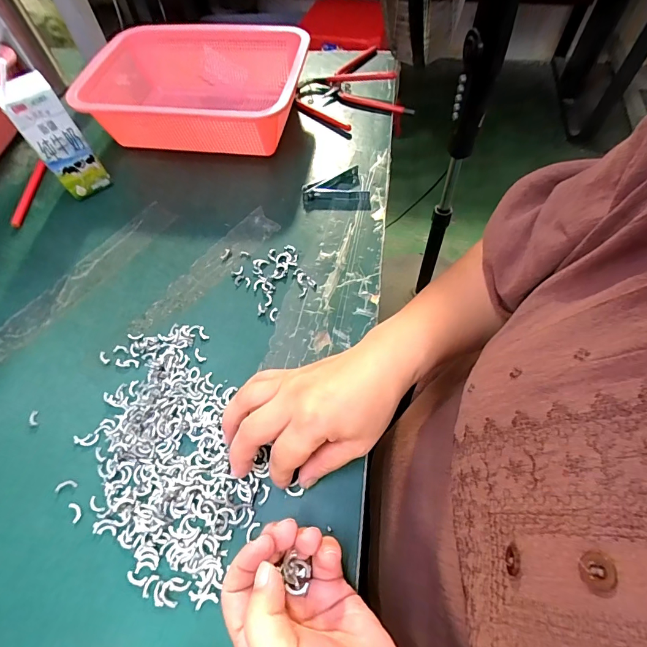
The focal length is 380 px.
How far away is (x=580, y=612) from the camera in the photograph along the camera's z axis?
0.491ft

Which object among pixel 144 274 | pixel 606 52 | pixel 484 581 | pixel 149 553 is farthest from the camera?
pixel 606 52

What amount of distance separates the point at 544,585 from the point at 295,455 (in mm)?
143

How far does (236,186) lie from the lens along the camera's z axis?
45.6cm

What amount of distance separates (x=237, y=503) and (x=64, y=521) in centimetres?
13.1

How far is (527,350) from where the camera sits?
8.40 inches

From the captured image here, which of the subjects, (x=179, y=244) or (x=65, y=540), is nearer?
(x=65, y=540)

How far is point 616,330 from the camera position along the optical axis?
7.11 inches

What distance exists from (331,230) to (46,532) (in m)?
0.359

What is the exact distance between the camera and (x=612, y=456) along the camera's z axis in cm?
16.6

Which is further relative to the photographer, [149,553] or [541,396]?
[149,553]

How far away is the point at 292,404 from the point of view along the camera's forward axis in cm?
24.7

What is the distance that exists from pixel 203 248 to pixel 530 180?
318 millimetres

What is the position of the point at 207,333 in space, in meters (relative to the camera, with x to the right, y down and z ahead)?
(-0.109, 0.010, 0.357)

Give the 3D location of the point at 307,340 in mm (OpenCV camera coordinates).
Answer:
(-14, 15, 346)

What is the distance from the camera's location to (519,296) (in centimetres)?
27.3

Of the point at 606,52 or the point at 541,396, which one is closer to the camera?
the point at 541,396

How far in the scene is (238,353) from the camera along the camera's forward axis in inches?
13.62

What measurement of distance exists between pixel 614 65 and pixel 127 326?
8.827 feet

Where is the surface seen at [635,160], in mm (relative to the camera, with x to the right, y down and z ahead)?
(157, -82, 190)

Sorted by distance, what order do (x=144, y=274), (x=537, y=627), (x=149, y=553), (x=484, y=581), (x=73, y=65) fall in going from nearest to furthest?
(x=537, y=627) < (x=484, y=581) < (x=149, y=553) < (x=144, y=274) < (x=73, y=65)

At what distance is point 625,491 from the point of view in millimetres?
159

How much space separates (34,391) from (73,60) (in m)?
0.600
